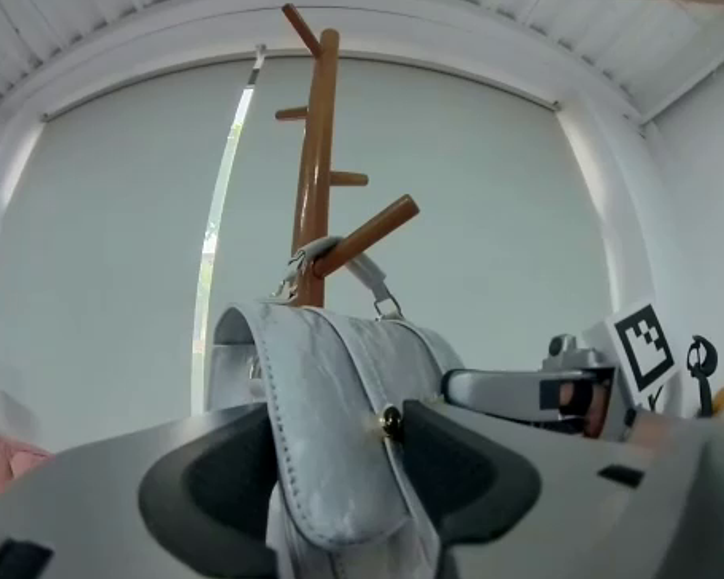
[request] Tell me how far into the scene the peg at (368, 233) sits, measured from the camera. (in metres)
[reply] Somewhere near 0.17 m.
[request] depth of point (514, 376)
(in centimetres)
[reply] 13 cm or so.
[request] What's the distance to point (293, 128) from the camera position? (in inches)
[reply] 30 in or so.
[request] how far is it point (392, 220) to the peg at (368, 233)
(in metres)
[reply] 0.02 m or so.
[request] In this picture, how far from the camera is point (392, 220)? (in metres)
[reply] I'd say 0.17 m.
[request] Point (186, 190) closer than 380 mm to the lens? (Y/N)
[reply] N
